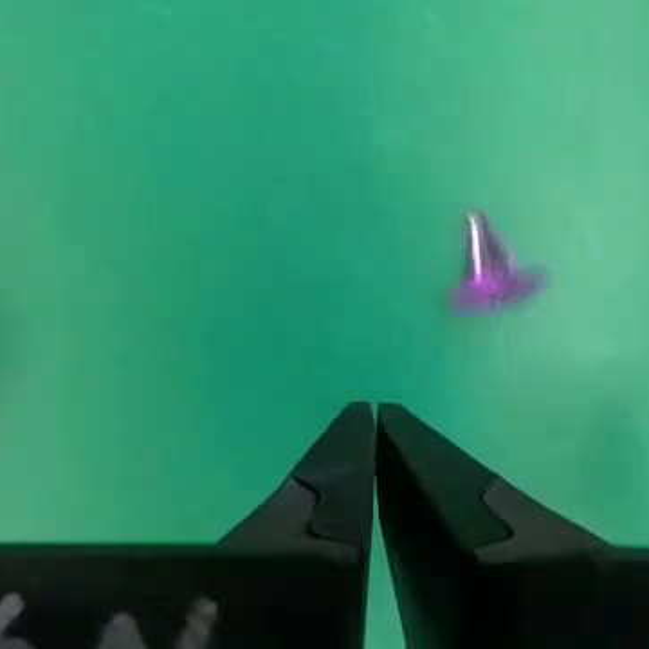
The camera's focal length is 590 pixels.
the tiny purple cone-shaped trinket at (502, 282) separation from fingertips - 0.06 m
